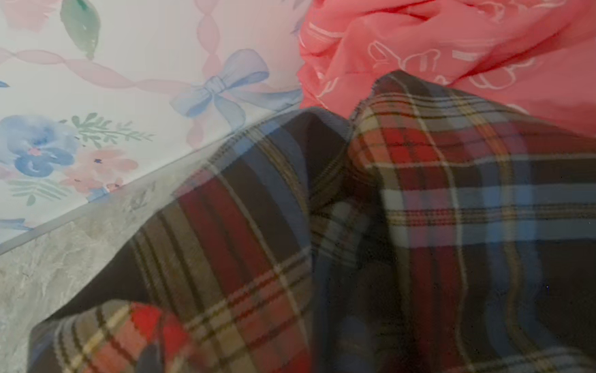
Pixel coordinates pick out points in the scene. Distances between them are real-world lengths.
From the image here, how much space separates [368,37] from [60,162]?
511mm

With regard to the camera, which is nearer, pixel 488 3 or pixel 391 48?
pixel 488 3

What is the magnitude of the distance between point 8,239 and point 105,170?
32.6 centimetres

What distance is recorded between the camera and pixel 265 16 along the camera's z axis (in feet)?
1.688

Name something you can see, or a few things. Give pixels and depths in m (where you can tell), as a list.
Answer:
- cloth [468, 266]
- pink jacket [573, 4]: 0.348 m

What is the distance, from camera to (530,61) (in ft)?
1.193

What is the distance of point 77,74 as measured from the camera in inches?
20.74

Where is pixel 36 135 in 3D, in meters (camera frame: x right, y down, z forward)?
(-0.383, -0.065, 0.603)

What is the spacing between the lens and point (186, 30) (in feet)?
1.665

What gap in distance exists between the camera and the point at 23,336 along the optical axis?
69.1 cm

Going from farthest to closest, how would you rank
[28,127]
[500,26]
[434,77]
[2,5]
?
[28,127], [2,5], [434,77], [500,26]

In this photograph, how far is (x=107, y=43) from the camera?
19.58 inches

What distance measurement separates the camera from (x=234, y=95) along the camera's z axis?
2.004ft

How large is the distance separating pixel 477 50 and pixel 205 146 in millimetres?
416

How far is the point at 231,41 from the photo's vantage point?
534 millimetres

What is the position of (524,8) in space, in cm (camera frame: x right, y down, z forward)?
(14.5, -11.4, 34.6)

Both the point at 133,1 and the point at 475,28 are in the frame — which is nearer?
the point at 475,28

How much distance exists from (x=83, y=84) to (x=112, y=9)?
0.128 metres
